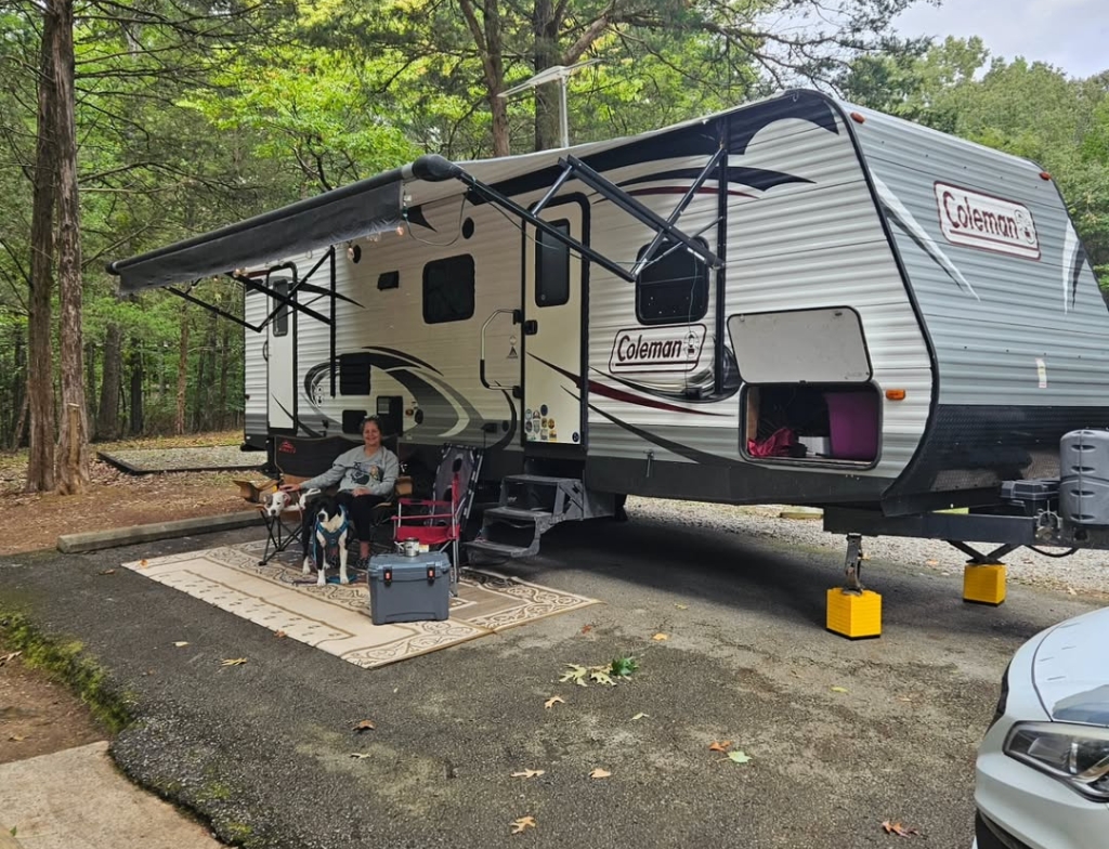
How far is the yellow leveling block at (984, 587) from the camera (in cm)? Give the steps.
Opposite edges: (963, 583), (1007, 583)
Physical size ~ 29.2 cm
Size in pixels = 1007 - 963 = 44 px
Focal length ~ 830 px
Depth = focal length * physical size / size in pixels = 830 * 29.2 / 44 = 550.8 cm
